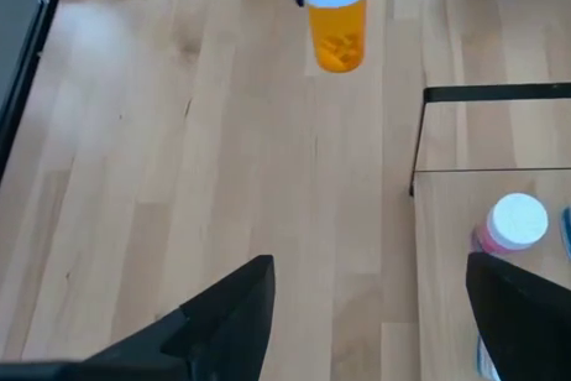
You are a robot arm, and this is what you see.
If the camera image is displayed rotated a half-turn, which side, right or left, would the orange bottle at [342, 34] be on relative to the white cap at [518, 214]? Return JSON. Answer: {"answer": "right"}
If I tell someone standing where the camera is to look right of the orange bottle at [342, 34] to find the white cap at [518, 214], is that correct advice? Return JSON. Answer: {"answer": "yes"}
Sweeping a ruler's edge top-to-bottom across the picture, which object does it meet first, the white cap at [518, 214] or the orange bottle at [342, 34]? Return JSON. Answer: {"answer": "the orange bottle"}
